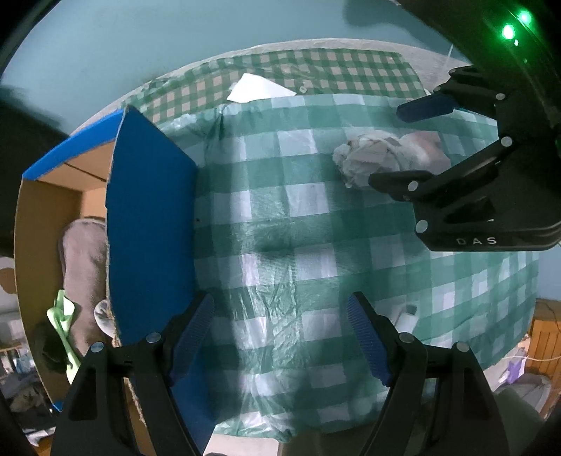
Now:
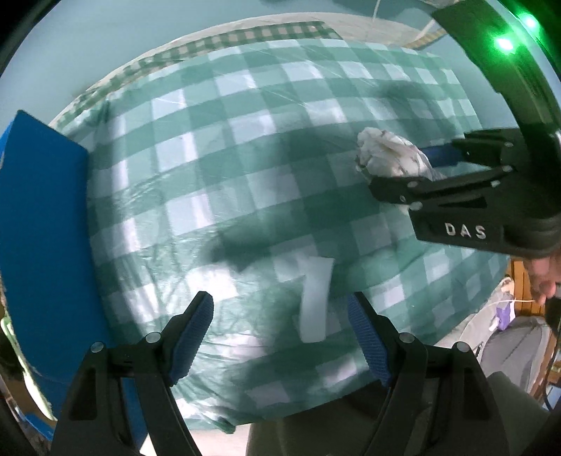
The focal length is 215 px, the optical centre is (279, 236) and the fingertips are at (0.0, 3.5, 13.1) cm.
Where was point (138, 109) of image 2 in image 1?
[260, 137]
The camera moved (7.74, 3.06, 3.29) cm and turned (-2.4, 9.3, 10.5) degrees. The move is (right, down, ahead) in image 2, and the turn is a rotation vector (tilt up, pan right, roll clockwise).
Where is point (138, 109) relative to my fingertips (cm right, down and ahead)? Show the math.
In image 1: (260, 137)
Lens distortion: too large to triangulate
Estimated depth ~ 15.7 cm
Right of the camera ~ -14.5 cm
Down from the camera ~ -13.0 cm
Offset = (right, down, depth) - fingertips = (-14.5, -13.0, 15.7) - (0.0, 3.5, 13.1) = (-14.5, -16.5, 2.6) cm
Would the fingertips close on that exact spot? no
